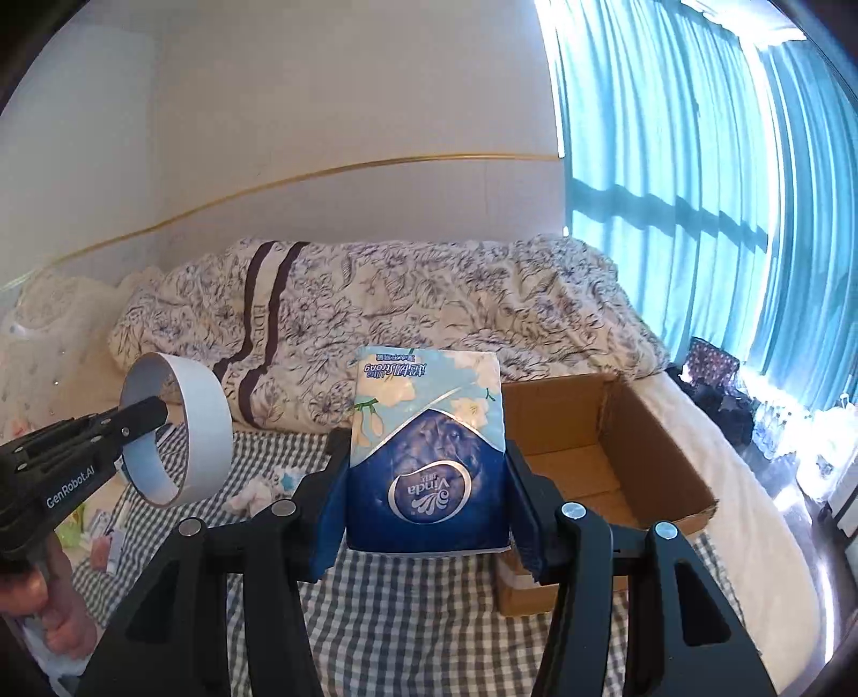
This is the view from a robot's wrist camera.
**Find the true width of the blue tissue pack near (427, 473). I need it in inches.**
approx. 2 inches

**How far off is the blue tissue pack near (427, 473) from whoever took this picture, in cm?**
approx. 10 centimetres

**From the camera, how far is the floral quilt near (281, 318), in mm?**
approx. 843 millimetres

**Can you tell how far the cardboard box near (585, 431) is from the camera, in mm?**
approx. 497 millimetres

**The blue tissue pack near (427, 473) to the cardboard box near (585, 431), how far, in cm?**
approx. 48 centimetres

